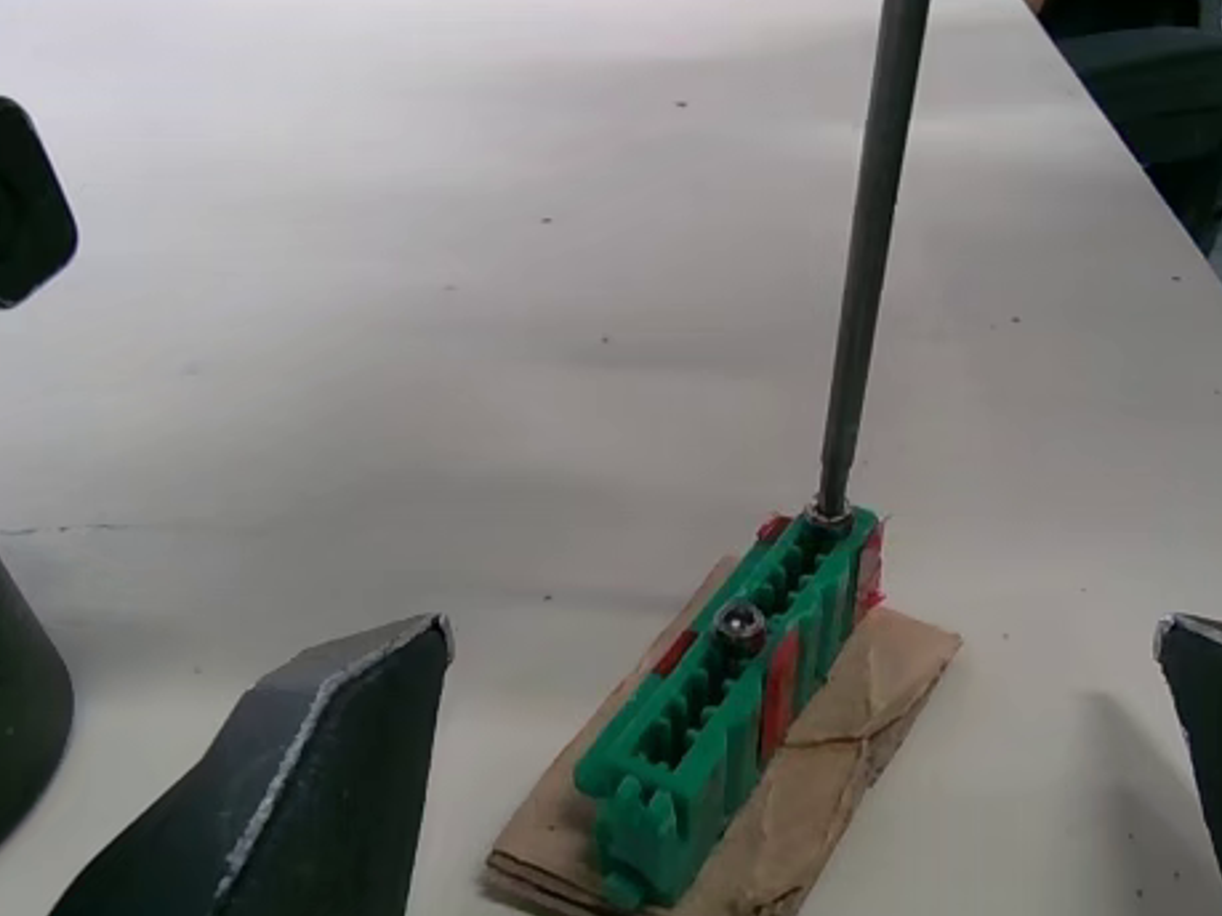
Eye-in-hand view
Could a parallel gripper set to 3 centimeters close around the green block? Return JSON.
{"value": true}

